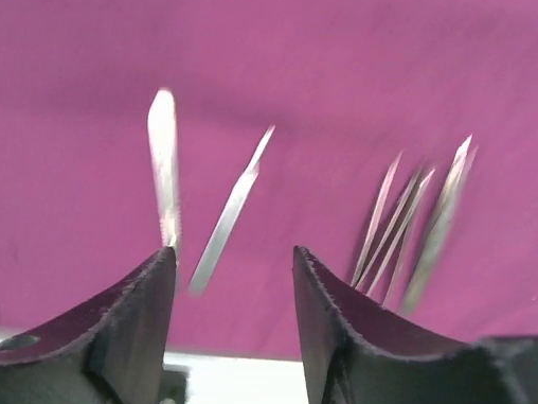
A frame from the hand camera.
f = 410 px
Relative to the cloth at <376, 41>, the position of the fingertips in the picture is lower.
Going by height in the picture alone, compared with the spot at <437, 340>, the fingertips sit higher.
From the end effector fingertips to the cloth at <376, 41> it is 13.3 centimetres.
